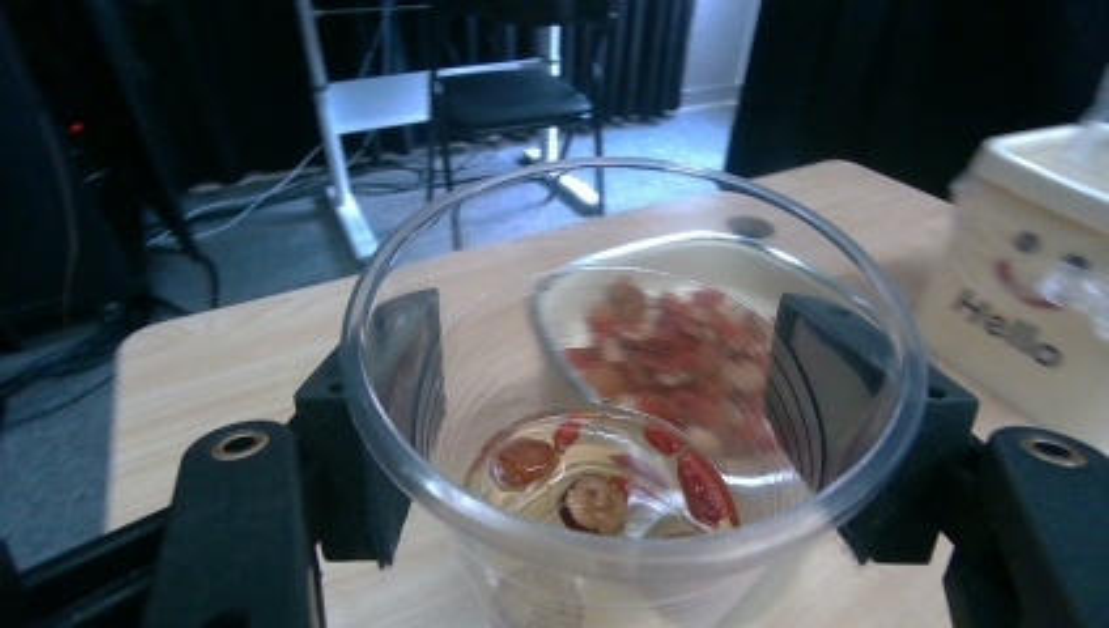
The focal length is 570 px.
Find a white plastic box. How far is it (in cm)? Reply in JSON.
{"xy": [1013, 302], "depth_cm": 36.4}
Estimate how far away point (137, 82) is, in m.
1.17
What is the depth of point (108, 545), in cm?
6.0
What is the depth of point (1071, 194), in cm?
32.0
